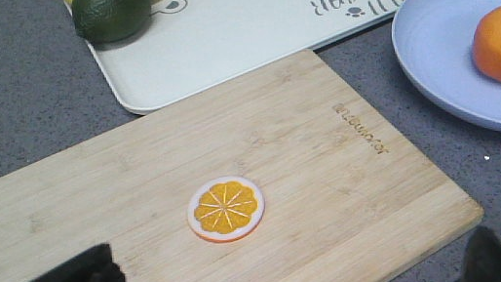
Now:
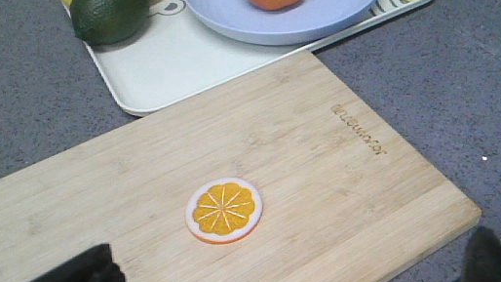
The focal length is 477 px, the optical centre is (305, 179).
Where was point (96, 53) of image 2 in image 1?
[97, 51]
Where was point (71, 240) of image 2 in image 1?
[73, 238]
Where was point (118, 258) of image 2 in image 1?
[119, 256]
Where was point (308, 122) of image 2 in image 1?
[310, 121]
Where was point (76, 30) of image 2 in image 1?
[77, 29]
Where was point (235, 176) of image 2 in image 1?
[237, 174]
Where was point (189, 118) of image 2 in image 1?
[191, 117]
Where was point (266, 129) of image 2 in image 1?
[268, 128]
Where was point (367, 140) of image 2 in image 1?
[369, 139]
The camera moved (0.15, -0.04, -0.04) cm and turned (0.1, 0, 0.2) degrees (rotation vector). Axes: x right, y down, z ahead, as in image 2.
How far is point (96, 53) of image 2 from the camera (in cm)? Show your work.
In image 1: (97, 51)
Lens distortion: small
With the camera's turn undone = (97, 51) rotated by (-0.1, 0, -0.2) degrees = (97, 53)
Parallax in x = 97 - 96 = 1 px, too small to triangulate
Estimated depth ≈ 51.3 cm
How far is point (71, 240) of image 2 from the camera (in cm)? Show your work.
In image 1: (73, 238)
Lens distortion: small
With the camera's turn undone = (73, 238) rotated by (-0.1, 0, -0.2) degrees = (73, 240)
Parallax in x = 73 - 71 = 2 px, too small to triangulate
Estimated depth ≈ 34.8 cm
